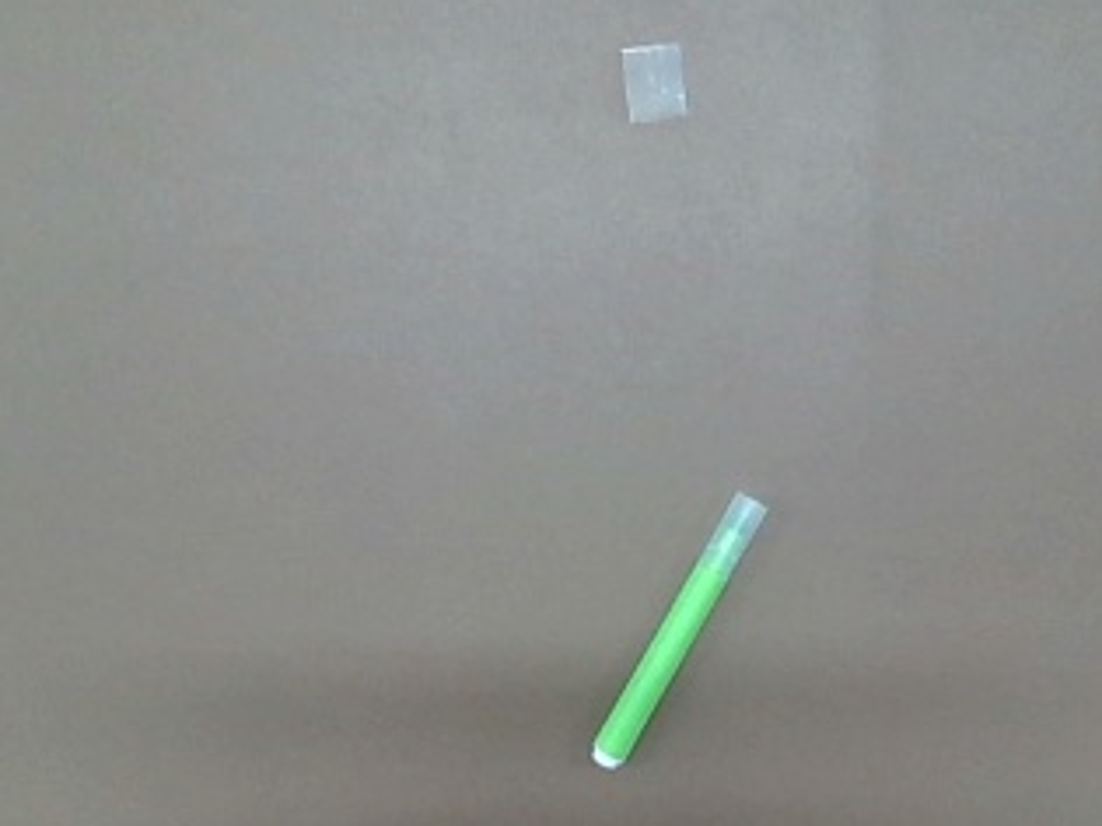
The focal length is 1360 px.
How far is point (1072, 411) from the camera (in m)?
0.57
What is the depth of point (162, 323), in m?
0.57
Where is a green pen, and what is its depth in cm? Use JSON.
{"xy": [701, 596], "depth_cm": 57.8}
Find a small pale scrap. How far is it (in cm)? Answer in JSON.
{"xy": [652, 64], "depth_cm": 55.6}
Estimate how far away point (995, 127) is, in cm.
55.6
